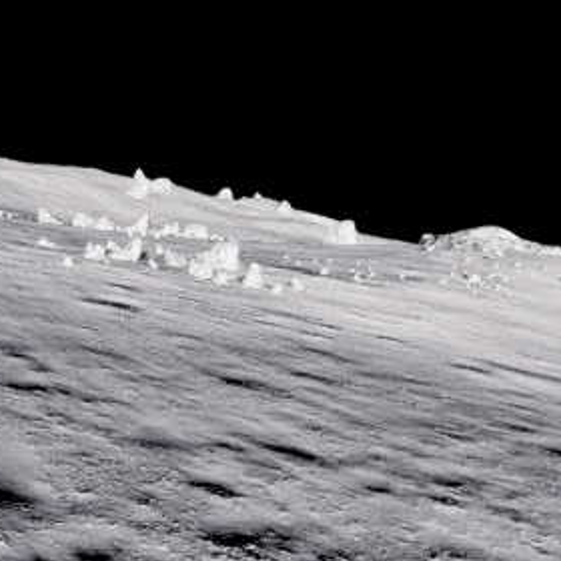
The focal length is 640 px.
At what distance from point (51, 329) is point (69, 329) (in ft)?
1.42

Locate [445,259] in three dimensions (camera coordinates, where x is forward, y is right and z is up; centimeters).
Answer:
(4449, 1062, 122)

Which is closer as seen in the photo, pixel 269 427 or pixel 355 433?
pixel 269 427

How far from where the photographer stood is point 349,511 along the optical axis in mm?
7043

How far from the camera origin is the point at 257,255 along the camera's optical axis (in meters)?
34.7

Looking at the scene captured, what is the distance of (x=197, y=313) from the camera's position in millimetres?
17380

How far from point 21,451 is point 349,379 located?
8.49m

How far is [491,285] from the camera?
3877 cm

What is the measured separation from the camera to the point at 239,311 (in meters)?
19.0

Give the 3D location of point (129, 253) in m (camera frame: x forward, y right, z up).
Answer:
(24.83, -6.07, 1.00)

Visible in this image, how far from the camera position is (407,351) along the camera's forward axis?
18487mm

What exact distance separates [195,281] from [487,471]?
14766 mm

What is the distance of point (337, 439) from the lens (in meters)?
9.55

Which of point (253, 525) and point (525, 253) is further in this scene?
point (525, 253)

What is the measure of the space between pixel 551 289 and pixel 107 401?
3766 cm

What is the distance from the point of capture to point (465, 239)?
58.3 m

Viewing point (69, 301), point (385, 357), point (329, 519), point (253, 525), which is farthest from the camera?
point (385, 357)

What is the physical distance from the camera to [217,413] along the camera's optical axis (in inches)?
368

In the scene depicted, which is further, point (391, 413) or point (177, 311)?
point (177, 311)

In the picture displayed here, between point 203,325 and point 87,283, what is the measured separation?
469cm

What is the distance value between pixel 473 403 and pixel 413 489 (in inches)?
250

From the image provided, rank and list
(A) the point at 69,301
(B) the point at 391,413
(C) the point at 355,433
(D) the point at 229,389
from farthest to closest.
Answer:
(A) the point at 69,301, (B) the point at 391,413, (D) the point at 229,389, (C) the point at 355,433

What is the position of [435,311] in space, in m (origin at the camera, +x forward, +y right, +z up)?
(27.56, 6.21, -1.39)
